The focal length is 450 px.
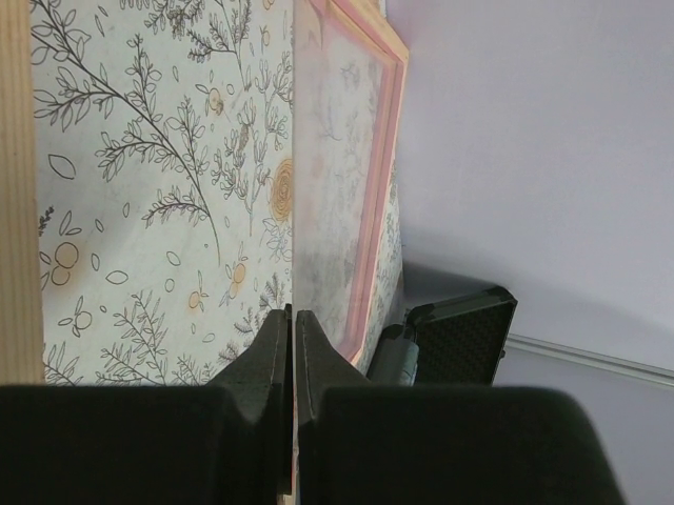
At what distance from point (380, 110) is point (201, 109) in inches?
12.02

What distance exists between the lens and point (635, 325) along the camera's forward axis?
0.87 metres

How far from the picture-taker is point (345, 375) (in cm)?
8.9

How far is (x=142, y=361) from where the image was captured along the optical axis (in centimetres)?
17.7

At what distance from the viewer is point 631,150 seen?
1.640 feet

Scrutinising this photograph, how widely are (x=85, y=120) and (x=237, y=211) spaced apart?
0.342ft

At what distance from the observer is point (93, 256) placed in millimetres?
142

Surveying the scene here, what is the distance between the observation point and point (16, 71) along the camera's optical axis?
88mm

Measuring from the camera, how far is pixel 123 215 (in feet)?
0.50

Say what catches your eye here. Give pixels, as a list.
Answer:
- thin clear pane (337, 210)

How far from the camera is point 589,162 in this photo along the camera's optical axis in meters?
0.53

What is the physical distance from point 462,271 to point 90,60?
0.82 m

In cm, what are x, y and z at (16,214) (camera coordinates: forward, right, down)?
(9.3, -7.0, -0.8)

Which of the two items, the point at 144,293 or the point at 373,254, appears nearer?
the point at 144,293

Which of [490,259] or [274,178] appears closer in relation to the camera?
[274,178]

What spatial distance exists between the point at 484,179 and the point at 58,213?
1.852 feet

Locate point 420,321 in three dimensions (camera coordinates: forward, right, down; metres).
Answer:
(0.833, 0.150, 0.125)

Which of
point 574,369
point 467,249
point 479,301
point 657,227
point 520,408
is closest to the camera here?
point 520,408
